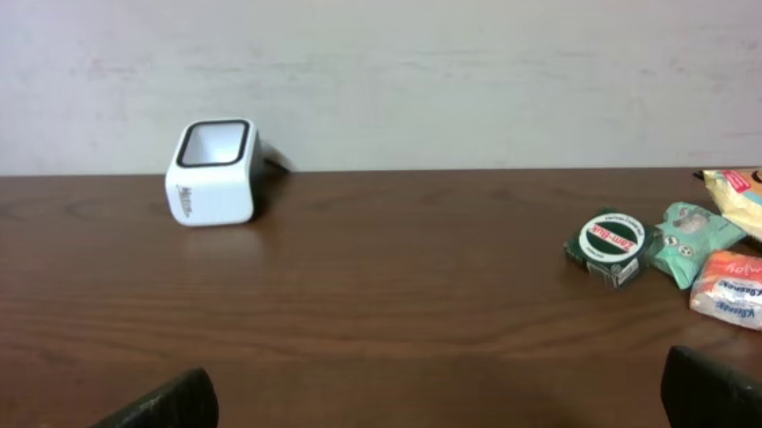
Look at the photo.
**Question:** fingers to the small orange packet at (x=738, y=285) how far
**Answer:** 34.8 centimetres away.

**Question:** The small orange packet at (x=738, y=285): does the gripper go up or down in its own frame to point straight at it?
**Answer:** To aim directly at the small orange packet at (x=738, y=285), the end effector must shift, in its own frame, down.

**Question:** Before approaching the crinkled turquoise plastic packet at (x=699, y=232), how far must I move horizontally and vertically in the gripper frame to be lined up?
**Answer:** Go 25.3 centimetres to the right and 9.4 centimetres down.

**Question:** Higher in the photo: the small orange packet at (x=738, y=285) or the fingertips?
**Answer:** The small orange packet at (x=738, y=285) is higher in the photo.

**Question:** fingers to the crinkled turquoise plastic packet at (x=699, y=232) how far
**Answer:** 40.6 centimetres away.

